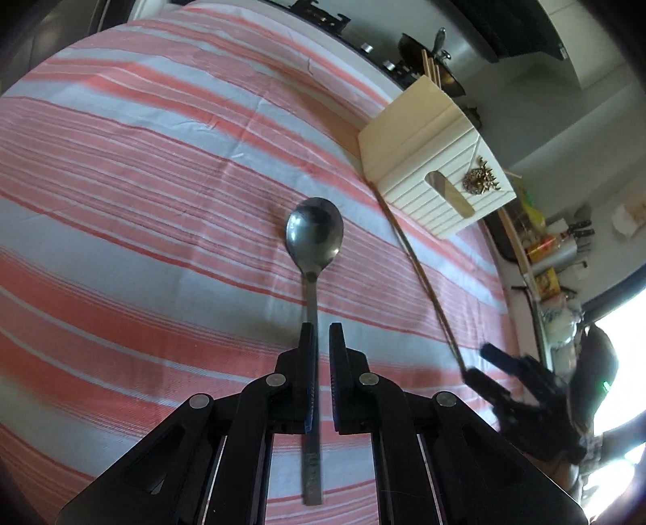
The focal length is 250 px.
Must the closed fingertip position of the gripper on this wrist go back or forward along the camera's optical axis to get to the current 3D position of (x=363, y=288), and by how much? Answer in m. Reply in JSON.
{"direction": "forward", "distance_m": 0.045}

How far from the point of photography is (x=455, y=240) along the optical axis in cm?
35.1

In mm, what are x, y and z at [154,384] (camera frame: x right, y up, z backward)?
(-68, -48, -77)

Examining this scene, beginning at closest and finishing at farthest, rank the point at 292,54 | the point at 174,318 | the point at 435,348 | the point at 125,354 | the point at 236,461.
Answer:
the point at 236,461 → the point at 125,354 → the point at 174,318 → the point at 435,348 → the point at 292,54

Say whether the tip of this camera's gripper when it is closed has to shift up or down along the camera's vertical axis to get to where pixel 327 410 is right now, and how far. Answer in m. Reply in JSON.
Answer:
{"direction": "down", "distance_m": 0.042}

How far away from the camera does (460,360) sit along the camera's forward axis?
0.222 m

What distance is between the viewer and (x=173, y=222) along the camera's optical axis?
111 mm

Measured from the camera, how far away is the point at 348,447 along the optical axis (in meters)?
0.115

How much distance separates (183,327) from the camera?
3.77 inches

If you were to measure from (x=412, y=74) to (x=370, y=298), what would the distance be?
86.5 cm

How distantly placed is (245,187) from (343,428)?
14.2cm

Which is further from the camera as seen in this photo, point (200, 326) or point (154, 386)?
point (200, 326)

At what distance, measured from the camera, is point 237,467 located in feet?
0.132

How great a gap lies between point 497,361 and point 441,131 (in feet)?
0.797

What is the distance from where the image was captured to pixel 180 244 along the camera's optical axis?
110 millimetres

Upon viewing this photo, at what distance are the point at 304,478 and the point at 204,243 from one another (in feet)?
0.434

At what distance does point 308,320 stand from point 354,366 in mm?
55

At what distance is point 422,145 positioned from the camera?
19.8cm

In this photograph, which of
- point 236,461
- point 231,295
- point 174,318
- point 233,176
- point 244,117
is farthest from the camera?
point 244,117

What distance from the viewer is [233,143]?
0.157 m

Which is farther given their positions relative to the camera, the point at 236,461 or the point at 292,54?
the point at 292,54

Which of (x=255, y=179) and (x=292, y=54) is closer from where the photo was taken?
(x=255, y=179)

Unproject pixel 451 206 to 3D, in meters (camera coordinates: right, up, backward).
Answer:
(0.149, 0.070, -0.252)

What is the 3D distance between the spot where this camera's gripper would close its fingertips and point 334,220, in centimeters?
7.1

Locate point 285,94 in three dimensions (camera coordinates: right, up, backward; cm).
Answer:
(-4.1, 19.6, -23.2)

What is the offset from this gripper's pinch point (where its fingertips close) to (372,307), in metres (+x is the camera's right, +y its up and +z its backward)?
(0.037, 0.006, -0.043)

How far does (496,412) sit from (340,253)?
0.195m
